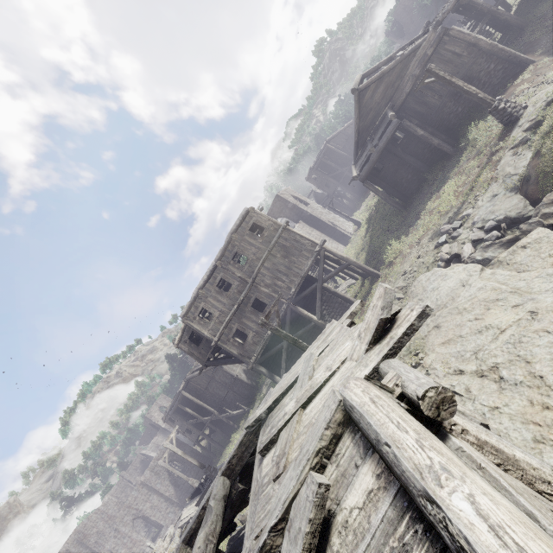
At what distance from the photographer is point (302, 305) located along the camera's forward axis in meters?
20.8

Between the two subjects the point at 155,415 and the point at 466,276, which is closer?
the point at 466,276

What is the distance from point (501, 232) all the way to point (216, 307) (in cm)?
1552

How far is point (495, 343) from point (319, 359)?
4106mm

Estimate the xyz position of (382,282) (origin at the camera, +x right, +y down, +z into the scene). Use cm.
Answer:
(672, 36, 1755)

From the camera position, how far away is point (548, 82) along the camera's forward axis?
13219 millimetres

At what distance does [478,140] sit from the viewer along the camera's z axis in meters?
14.3

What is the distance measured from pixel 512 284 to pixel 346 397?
23.6ft

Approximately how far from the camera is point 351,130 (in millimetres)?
46031

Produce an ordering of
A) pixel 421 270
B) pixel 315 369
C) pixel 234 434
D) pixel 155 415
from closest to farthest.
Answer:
pixel 315 369, pixel 421 270, pixel 234 434, pixel 155 415

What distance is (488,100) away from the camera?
42.7ft

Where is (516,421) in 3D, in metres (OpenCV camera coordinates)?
(4.13, 2.49, 4.76)

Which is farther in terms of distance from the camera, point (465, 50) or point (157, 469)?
point (157, 469)

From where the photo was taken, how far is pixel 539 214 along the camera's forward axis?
29.4ft

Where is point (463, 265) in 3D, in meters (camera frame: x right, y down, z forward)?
(6.96, -0.40, 10.29)

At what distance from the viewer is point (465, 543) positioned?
4.45ft

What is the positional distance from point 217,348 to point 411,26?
68340mm

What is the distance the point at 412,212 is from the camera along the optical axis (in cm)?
1897

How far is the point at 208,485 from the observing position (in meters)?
19.5

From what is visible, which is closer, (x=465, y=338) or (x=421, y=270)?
(x=465, y=338)

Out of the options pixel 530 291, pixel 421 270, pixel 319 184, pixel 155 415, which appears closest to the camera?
pixel 530 291

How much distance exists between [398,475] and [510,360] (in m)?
5.47

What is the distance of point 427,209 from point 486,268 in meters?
9.31
